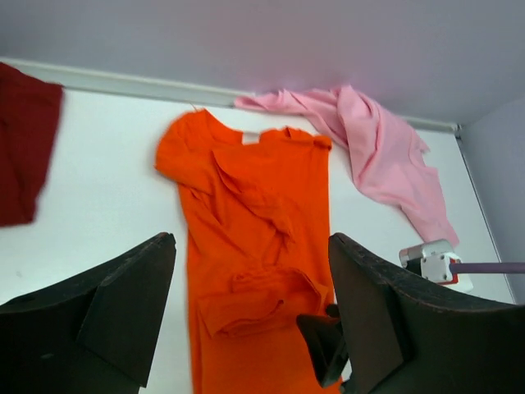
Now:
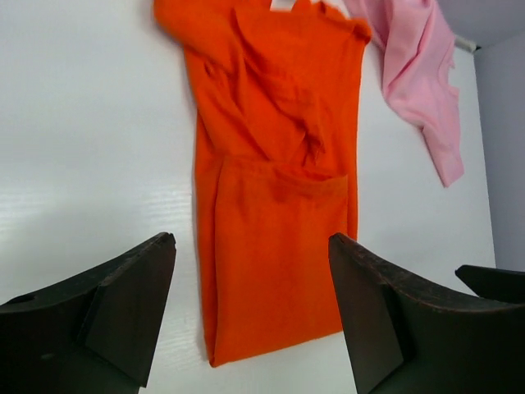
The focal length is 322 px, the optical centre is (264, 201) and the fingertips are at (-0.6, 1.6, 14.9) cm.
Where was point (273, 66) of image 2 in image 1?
[245, 184]
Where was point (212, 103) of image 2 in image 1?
[197, 219]
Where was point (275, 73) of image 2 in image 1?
[247, 188]
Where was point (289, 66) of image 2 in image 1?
[259, 181]
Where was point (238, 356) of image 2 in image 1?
out of view
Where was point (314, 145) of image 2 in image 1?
[286, 238]
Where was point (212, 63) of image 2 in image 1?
[196, 190]
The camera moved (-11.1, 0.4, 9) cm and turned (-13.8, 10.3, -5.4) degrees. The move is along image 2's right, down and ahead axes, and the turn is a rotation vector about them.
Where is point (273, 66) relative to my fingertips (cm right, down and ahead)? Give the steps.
Match in image 1: (245, 184)
Lens distortion: small
With the camera's turn undone = (245, 184) rotated by (13.8, -10.3, 5.4) degrees = (189, 97)
Disparity in x = 189 - 273 = -84 px
Pixels from centre = 189 - 264 = -75 px
Depth = (focal length × move right - pixels from centre × move ahead) / disparity = (322 × (-11.1) - (-75) × 9) / (-84) = (-3574.2 - (-675)) / (-84) = -2899.2 / (-84) = 34.5 cm
Right of the camera = (x - centre x) × depth / focal length = (273 - 264) × 34.5 / 322 = 1.0 cm
Down from the camera = (y - centre y) × depth / focal length = (66 - 201) × 34.5 / 322 = -14.5 cm
Offset = (right, down, depth) - fingertips = (1.0, -14.5, 34.5) - (-0.6, 1.6, 14.9) = (1.6, -16.1, 19.6) cm
Between the fingers? no
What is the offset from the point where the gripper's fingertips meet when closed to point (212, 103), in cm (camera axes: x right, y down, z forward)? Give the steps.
Match in image 1: (197, 219)
Lens distortion: small
With the camera's turn undone = (197, 219) rotated by (13.8, -10.3, 5.4) degrees = (134, 130)
Disparity in x = 134 - 212 = -78 px
Pixels from centre = 134 - 264 = -130 px
Depth = (focal length × move right - pixels from centre × move ahead) / disparity = (322 × (-11.1) - (-130) × 9) / (-78) = (-3574.2 - (-1170)) / (-78) = -2404.2 / (-78) = 30.8 cm
Right of the camera = (x - centre x) × depth / focal length = (212 - 264) × 30.8 / 322 = -5.0 cm
Down from the camera = (y - centre y) × depth / focal length = (103 - 201) × 30.8 / 322 = -9.4 cm
Offset = (right, down, depth) - fingertips = (-5.0, -9.4, 30.8) - (-0.6, 1.6, 14.9) = (-4.4, -11.0, 15.9) cm
Between the fingers? no
